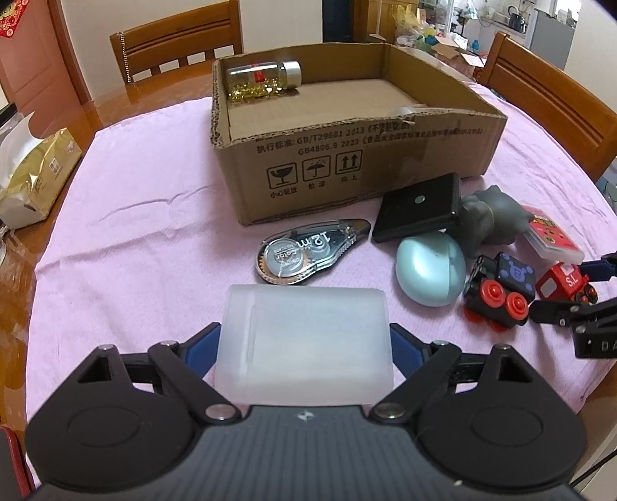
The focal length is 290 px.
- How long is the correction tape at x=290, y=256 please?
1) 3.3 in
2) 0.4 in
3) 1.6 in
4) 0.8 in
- 1) 3.3 in
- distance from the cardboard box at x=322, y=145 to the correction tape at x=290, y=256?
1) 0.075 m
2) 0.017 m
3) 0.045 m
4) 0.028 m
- 1) 0.075 m
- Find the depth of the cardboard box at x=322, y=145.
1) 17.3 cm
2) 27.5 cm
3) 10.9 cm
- 1) 17.3 cm
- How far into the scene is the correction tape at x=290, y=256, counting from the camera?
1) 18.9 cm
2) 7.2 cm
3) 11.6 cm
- 1) 18.9 cm
